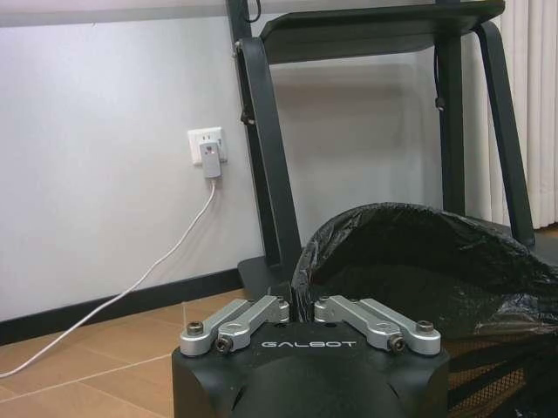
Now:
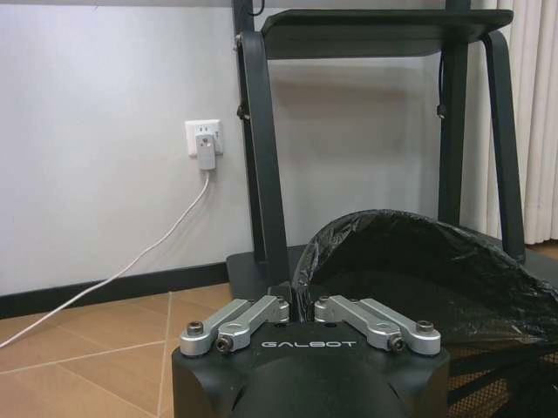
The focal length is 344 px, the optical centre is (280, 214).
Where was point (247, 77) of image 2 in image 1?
[250, 82]
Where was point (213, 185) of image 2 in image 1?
[219, 192]
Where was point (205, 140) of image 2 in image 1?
[209, 148]
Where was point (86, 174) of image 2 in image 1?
[93, 190]
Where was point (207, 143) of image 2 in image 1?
[212, 151]
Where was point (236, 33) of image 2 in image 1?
[235, 40]
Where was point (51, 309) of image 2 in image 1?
[65, 328]
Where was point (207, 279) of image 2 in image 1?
[219, 286]
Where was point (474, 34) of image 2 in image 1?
[467, 26]
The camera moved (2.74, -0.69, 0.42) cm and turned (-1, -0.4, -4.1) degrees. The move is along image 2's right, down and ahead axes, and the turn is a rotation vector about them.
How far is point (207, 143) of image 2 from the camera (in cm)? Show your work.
In image 1: (212, 151)
Lens distortion: small
Corrected for the turn = (212, 151) rotated by (1, 0.4, 4.1) degrees = (219, 140)
Shift in x = 219 − 207 = 12 px
Pixels from centre = 219 − 280 = -61 px
Depth = (focal length × move right − pixels from centre × move ahead) / shift = (344 × 2.74 − (-61) × 0.42) / 12 = (942.56 − (-25.62)) / 12 = 968.18 / 12 = 80.7 cm
